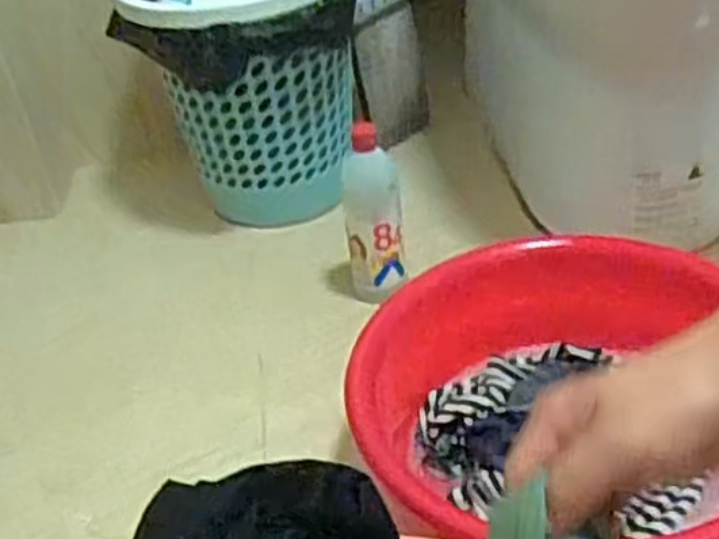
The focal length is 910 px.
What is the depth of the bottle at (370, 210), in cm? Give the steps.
Endpoints: (366, 120), (378, 302)
Real size ≈ 19.4 cm
Apparent size = √((378 − 366)² + (302 − 120)²) = 182 px
Distance from the camera = focal length × real size / apparent size = 910 × 19.4 / 182 = 97.0 cm
